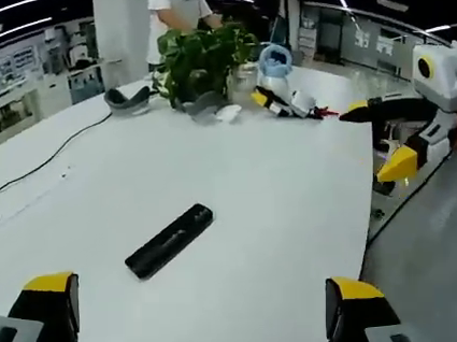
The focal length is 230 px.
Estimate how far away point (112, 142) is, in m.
0.578
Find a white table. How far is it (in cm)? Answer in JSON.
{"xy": [258, 201], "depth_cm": 37.4}
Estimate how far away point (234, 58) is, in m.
0.679
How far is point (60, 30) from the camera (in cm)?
326.4
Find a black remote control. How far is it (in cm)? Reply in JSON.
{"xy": [169, 240], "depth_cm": 30.1}
